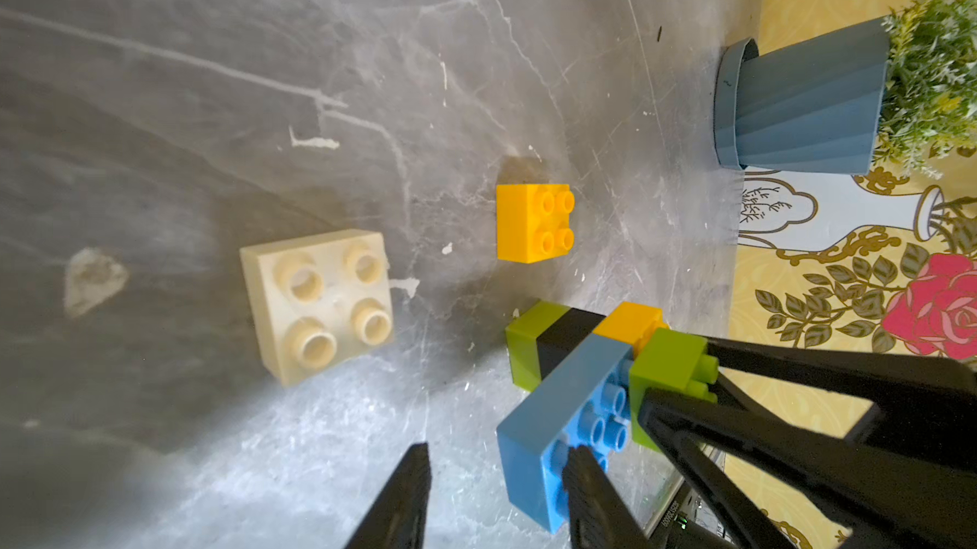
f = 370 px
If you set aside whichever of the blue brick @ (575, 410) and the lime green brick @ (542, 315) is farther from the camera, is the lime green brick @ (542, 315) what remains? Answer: no
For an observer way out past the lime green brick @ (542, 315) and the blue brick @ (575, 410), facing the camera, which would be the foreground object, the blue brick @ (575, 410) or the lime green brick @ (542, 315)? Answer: the lime green brick
